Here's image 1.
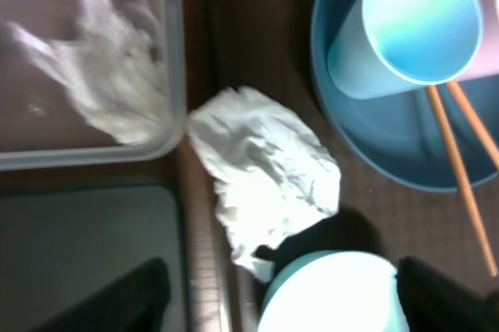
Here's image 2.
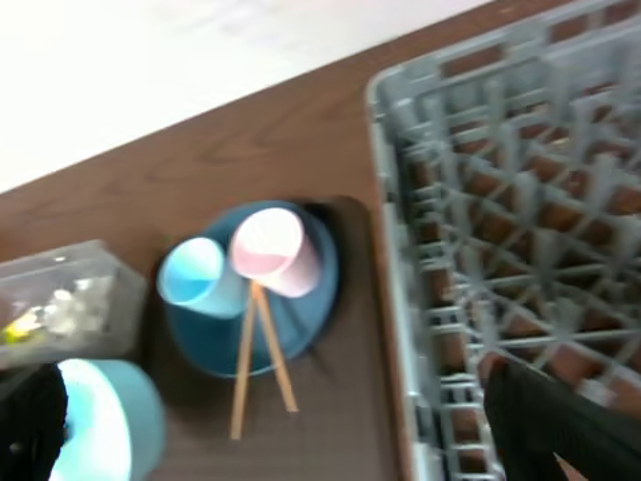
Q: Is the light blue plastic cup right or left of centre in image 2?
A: left
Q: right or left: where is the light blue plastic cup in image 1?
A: right
